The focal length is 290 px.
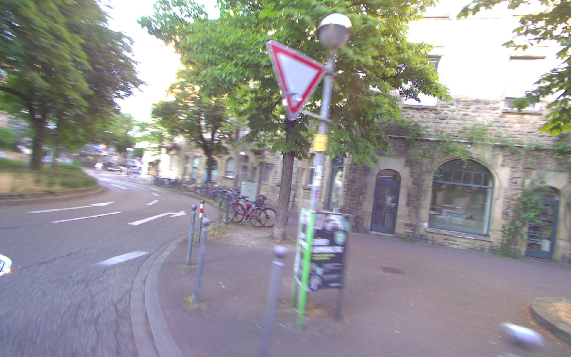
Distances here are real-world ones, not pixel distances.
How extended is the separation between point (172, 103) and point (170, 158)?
614 inches

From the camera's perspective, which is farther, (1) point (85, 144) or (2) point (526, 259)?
(1) point (85, 144)

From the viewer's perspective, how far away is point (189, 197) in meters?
23.1

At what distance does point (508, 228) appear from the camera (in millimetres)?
11007

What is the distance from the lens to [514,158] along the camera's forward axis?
1107 cm

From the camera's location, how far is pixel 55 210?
8.77m

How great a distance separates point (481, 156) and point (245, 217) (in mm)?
9275

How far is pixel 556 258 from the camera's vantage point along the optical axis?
10.7 m

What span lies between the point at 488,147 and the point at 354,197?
209 inches

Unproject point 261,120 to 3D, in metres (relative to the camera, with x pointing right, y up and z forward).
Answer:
(-0.65, 1.63, 7.57)

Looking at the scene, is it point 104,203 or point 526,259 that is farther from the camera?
point 104,203

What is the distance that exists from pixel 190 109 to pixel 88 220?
647 inches

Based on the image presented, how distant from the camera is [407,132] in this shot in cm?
1196

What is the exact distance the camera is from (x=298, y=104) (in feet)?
10.8

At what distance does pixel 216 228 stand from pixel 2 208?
5.88 metres

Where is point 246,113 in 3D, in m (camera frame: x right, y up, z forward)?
(-1.38, 2.44, 10.18)

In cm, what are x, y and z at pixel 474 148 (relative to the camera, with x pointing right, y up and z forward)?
(731, 143, 1142)

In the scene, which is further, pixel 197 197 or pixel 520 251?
pixel 197 197

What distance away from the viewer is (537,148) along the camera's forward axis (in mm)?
10778

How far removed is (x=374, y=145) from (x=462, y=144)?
628 centimetres

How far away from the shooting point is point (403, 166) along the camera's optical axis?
39.7 feet

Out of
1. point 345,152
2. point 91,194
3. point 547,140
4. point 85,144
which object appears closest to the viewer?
point 345,152

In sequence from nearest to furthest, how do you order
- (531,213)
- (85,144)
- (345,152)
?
(345,152) < (531,213) < (85,144)
